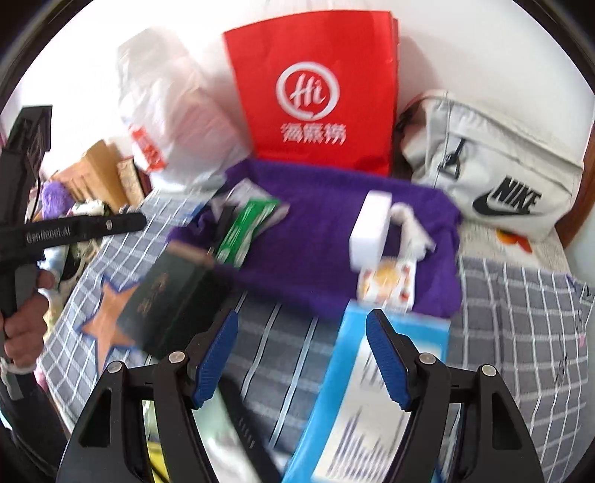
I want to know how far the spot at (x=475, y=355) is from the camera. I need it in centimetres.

~17 cm

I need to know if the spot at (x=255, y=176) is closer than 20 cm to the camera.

no

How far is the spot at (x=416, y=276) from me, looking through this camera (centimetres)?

~23 cm

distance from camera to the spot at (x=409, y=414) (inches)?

~4 in

